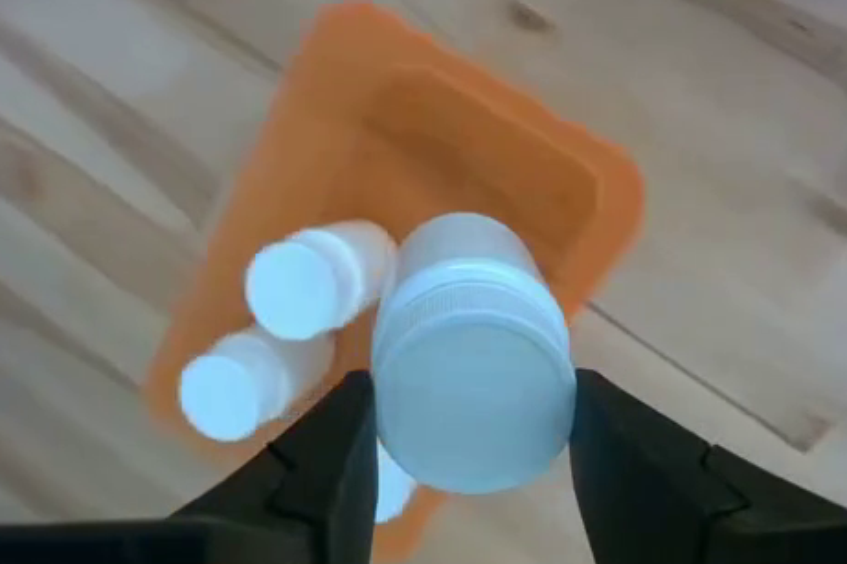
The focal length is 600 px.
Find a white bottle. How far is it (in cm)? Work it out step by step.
Position in the image: (318, 274)
Edge pixels: (307, 230), (339, 328)
Size in pixels = sqrt((339 - 307)^2 + (328 - 230)^2) = 103 px
Physical size ≈ 3.8 cm
Distance from the camera = focal length * physical size / size in pixels = 600 * 3.8 / 103 = 22.1 cm
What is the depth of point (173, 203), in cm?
29.7
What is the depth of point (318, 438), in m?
0.078
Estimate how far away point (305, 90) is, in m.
0.268
